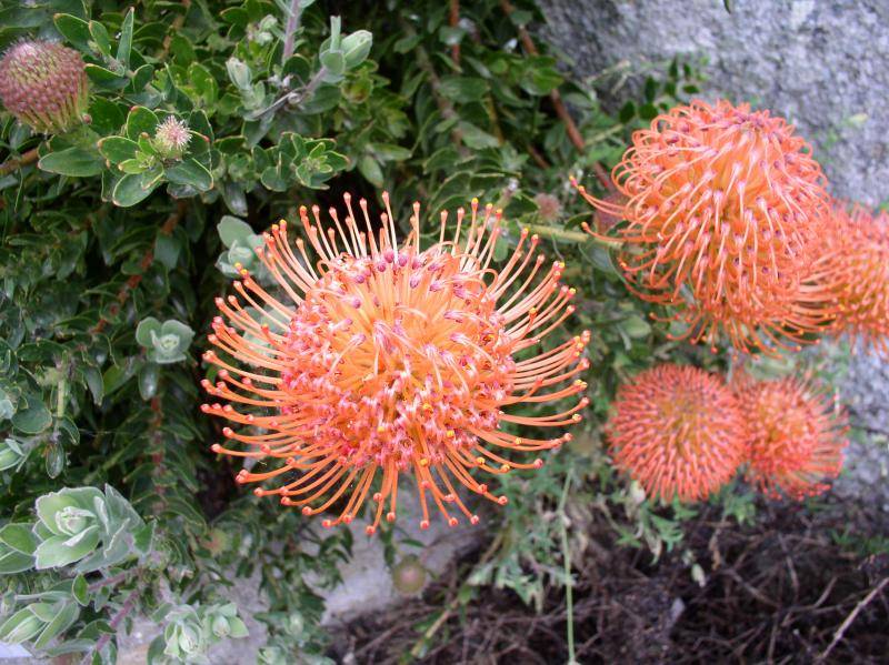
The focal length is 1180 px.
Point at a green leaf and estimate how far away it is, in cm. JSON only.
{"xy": [65, 550], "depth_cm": 38.2}
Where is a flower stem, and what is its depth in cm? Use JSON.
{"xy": [558, 233], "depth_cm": 47.0}
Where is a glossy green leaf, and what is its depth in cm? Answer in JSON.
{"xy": [72, 162], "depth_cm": 41.0}
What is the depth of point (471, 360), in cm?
38.3
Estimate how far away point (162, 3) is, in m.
0.466
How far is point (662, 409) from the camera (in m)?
0.515
